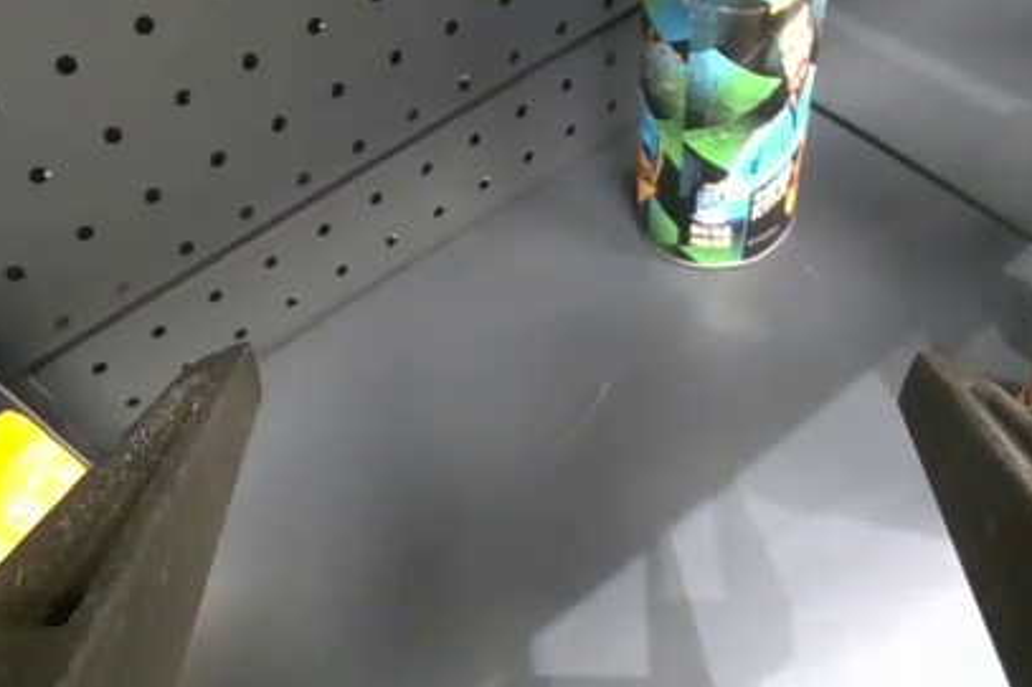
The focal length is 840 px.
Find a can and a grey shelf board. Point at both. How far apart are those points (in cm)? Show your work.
Can: pixel (731, 6), depth ≈ 25.1 cm
Grey shelf board: pixel (592, 627), depth ≈ 27.6 cm
Gap across the image ≈ 19.7 cm
Depth gap = 27.6 − 25.1 = 2.5 cm
Straight-line distance = √(gap across the image² + depth gap²) = √(19.7² + 2.5²) = 19.9 cm
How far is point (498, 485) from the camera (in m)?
0.31
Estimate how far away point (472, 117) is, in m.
0.34
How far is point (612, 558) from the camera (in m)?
0.29
